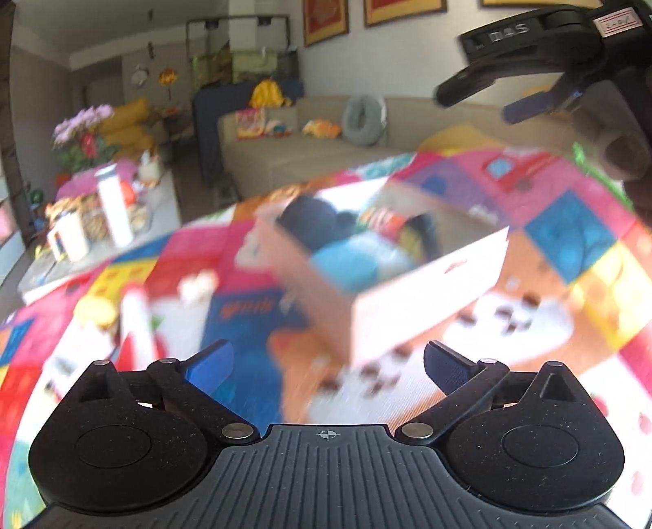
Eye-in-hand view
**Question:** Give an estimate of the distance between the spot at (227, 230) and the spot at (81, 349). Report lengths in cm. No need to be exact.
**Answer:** 28

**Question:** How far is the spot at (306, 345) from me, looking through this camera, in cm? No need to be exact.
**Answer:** 25

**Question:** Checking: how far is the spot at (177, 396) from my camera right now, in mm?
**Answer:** 72

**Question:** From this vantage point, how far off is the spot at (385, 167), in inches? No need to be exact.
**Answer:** 20

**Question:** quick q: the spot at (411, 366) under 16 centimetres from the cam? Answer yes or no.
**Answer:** no

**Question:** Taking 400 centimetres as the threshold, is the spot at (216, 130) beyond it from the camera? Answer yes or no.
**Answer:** no

